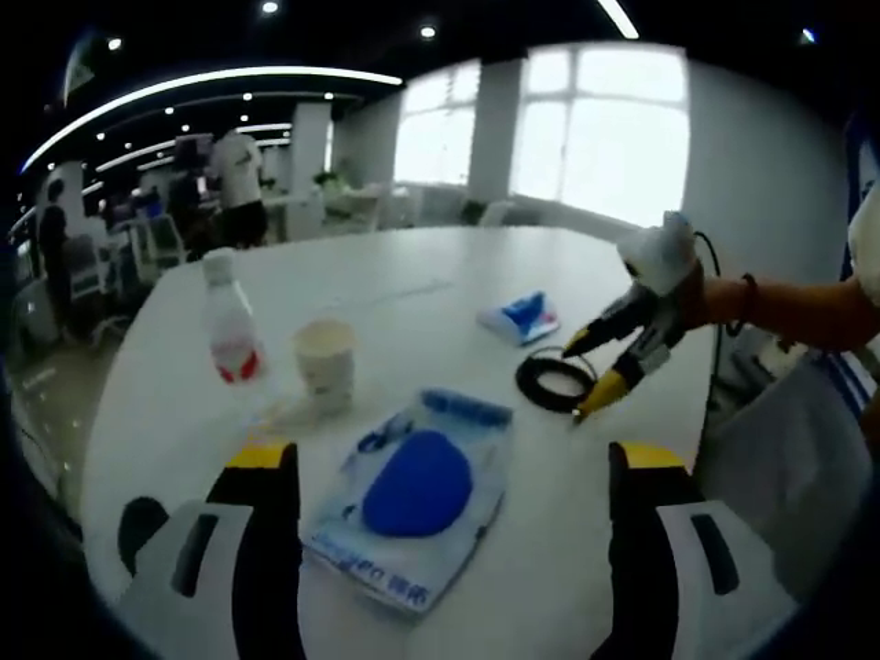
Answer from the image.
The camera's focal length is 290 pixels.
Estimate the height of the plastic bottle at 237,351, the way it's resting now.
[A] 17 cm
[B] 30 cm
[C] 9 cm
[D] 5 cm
A
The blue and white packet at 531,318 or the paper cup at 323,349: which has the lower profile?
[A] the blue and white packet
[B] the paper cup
A
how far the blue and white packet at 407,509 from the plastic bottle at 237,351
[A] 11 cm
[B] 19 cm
B
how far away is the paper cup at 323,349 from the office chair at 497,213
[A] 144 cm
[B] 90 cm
A
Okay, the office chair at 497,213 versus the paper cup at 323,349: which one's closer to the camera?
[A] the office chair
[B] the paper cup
B
